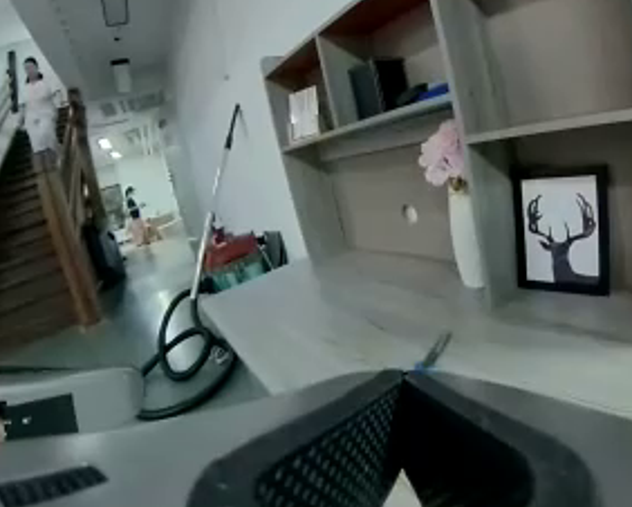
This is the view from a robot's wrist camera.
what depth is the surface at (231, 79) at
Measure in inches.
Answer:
66.3in or so.
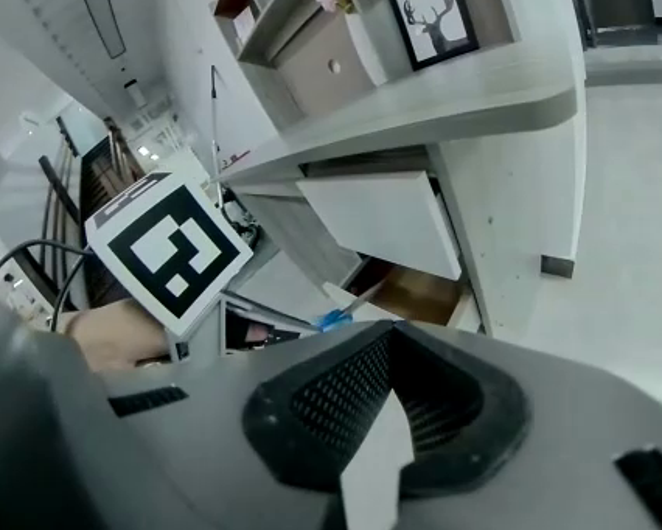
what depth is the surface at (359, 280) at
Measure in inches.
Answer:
15.3in or so.
